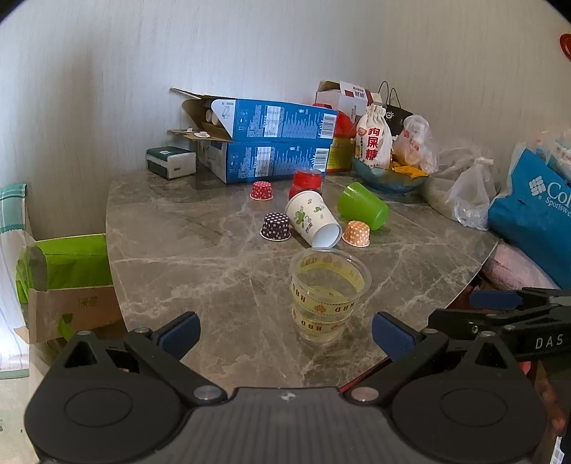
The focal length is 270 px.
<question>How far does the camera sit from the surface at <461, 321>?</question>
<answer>The surface at <461, 321> lies at roughly 14.1 cm from the camera.</answer>
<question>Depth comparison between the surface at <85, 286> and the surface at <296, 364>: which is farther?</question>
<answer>Given the surface at <85, 286> and the surface at <296, 364>, the farther one from the lens is the surface at <85, 286>.</answer>
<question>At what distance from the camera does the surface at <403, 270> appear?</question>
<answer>The z-distance from the camera to the surface at <403, 270> is 39.1 cm.</answer>
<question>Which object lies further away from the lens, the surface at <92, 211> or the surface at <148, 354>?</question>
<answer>Ranking the surface at <92, 211> and the surface at <148, 354> by depth, the farther comes out as the surface at <92, 211>.</answer>
